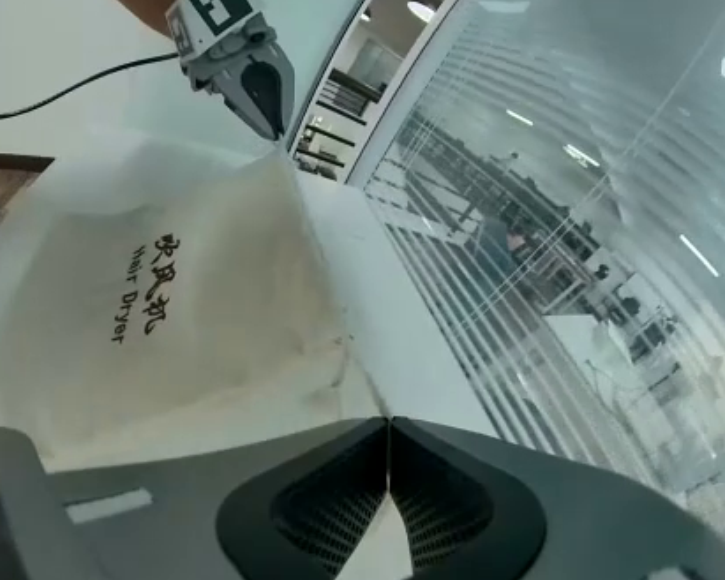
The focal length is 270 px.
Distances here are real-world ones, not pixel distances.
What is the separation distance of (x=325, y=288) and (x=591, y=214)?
0.371 meters

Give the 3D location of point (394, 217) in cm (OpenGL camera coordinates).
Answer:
(7.0, 16.4, -58.5)

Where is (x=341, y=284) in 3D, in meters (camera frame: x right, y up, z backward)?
(-0.031, 0.008, -0.393)

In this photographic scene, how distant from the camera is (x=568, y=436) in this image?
258 mm

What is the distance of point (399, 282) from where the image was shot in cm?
47.4

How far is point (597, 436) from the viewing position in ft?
0.748

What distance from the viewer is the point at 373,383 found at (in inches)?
11.92

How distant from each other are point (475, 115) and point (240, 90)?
15.81 inches

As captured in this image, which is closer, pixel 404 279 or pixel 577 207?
pixel 577 207

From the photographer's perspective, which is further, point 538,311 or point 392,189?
point 392,189

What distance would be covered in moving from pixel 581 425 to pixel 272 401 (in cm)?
36.4

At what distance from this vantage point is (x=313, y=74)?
1194 millimetres

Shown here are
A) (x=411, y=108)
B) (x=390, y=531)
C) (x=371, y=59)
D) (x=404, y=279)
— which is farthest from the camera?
(x=371, y=59)

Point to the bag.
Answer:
(180,290)

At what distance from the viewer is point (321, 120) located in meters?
1.794

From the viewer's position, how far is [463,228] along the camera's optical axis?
43.6 cm

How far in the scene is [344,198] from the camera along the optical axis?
60.5cm

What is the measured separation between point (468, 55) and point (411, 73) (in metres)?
0.154
